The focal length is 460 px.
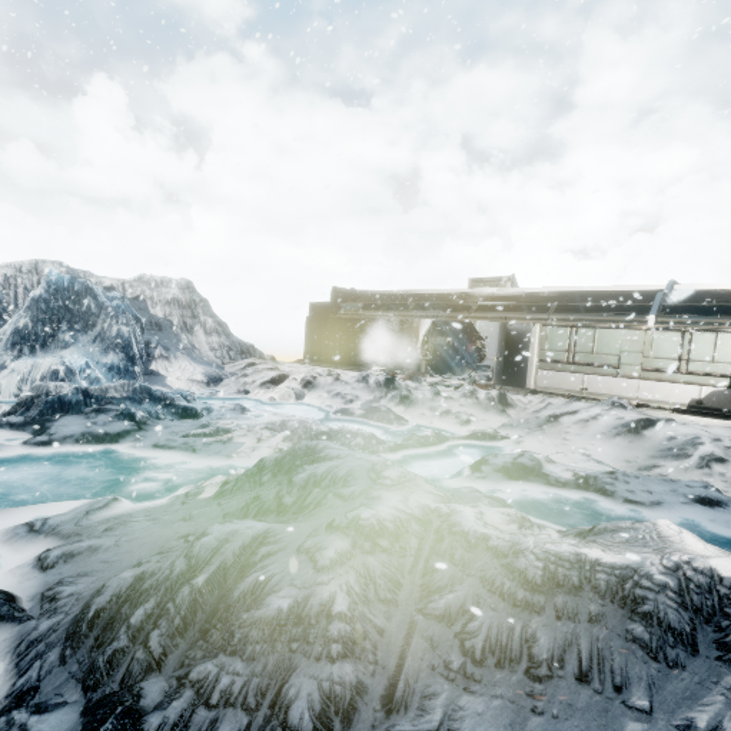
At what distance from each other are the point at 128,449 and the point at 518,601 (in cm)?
988

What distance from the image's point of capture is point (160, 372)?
21859 mm

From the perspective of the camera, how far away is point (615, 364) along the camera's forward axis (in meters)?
17.0

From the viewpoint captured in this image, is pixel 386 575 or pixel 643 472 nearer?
pixel 386 575

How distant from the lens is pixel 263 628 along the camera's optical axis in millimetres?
3217

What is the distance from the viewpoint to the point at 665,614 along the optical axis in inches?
119

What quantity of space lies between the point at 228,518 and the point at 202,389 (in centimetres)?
1632

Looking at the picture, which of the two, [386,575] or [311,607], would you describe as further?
[386,575]

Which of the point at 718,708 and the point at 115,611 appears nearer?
the point at 718,708

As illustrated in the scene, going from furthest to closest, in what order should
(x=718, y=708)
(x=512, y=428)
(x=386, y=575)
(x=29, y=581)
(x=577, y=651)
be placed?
(x=512, y=428) > (x=29, y=581) > (x=386, y=575) > (x=577, y=651) > (x=718, y=708)

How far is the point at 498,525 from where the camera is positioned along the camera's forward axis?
4.39 metres

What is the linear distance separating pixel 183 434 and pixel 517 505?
829cm

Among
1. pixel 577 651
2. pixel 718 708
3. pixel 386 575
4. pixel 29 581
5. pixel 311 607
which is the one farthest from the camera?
pixel 29 581

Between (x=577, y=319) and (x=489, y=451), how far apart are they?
8198 millimetres

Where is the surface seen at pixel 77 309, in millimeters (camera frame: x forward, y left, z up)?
(22282, 14186, 2697)

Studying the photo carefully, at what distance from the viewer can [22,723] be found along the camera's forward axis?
313 centimetres

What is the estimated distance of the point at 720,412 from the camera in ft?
49.4

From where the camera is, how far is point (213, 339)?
26495 millimetres

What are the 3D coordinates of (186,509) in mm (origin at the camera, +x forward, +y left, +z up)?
(6674, 2672, -2168)

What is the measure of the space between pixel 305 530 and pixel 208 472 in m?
6.04

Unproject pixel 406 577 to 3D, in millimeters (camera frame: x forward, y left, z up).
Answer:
(3822, -347, -1802)

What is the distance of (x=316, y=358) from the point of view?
2757cm

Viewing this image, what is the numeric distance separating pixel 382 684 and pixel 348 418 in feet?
43.4
